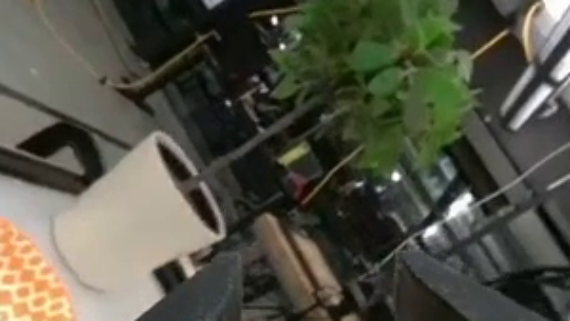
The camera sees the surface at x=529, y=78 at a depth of 3.544 m.
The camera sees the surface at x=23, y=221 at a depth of 0.568 m.
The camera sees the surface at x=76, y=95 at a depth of 3.260 m.
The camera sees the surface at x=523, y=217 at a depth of 4.202 m.
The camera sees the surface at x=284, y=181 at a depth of 3.655 m.
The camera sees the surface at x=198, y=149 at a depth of 3.945 m.
